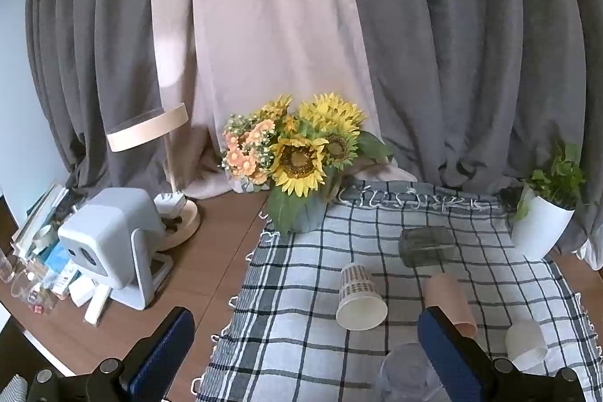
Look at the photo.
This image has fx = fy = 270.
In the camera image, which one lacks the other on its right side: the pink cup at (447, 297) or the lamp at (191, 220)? the pink cup
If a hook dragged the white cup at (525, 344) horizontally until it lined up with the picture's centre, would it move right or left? left
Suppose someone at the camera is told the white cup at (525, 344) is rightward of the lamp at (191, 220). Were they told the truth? yes
